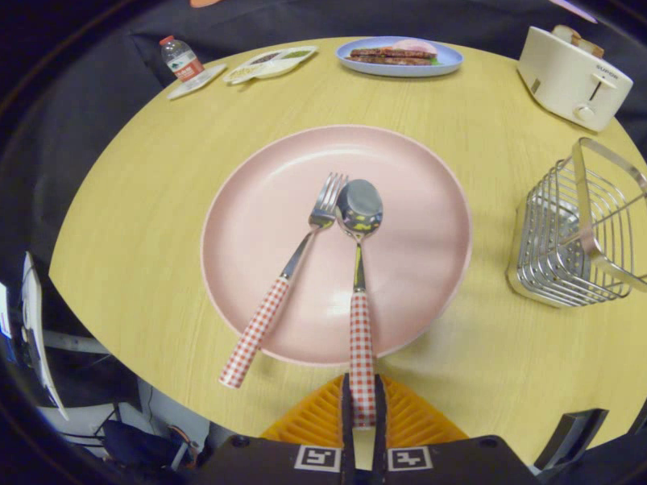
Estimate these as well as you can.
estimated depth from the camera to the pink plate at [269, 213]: 217 millimetres.
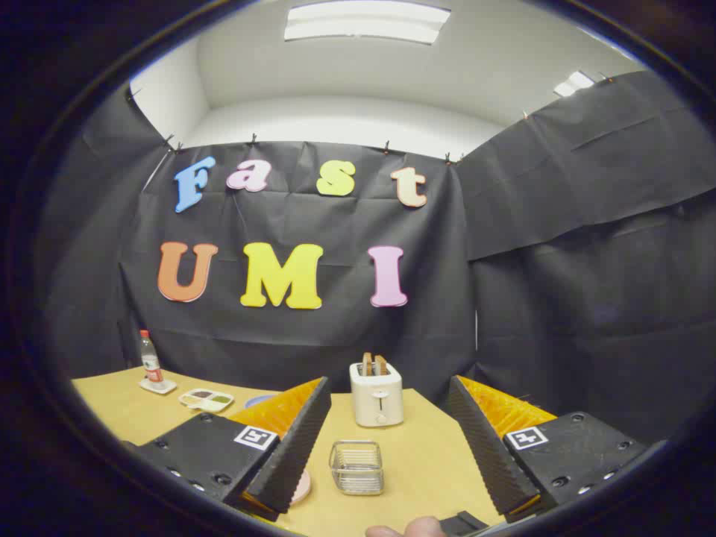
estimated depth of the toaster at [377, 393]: 503 millimetres.
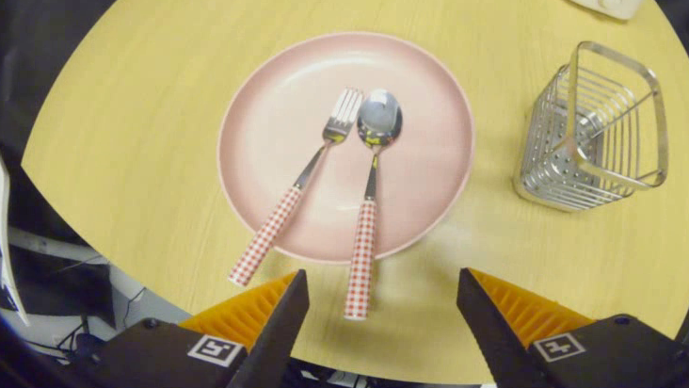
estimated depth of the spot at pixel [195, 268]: 248 millimetres.
